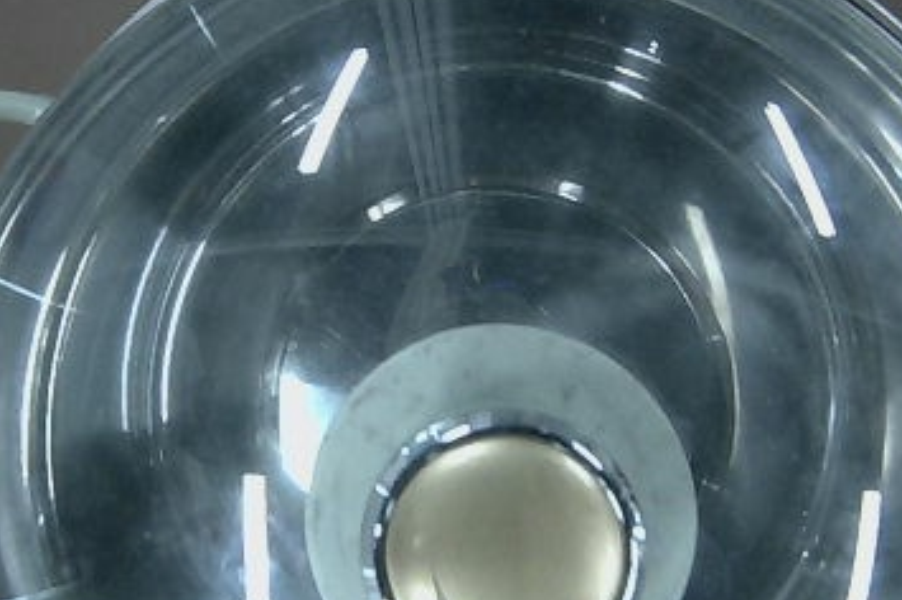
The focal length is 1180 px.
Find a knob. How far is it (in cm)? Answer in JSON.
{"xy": [501, 547], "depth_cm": 18.4}
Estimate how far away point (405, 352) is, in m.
0.20
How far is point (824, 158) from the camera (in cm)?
24.2
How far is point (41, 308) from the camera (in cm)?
25.3
